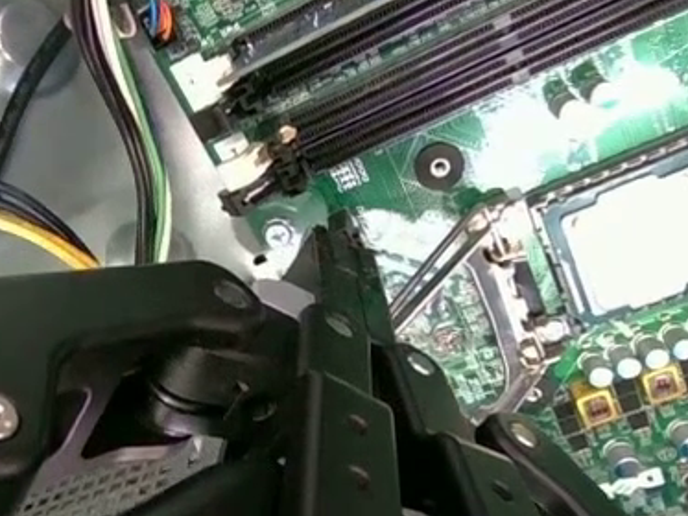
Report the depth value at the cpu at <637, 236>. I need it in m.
0.185 m.
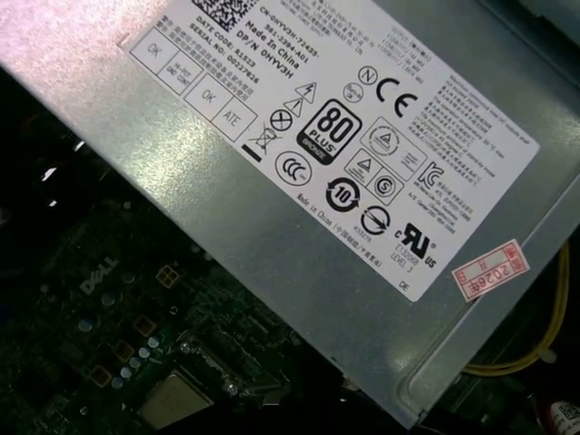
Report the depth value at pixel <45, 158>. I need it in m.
0.167 m.
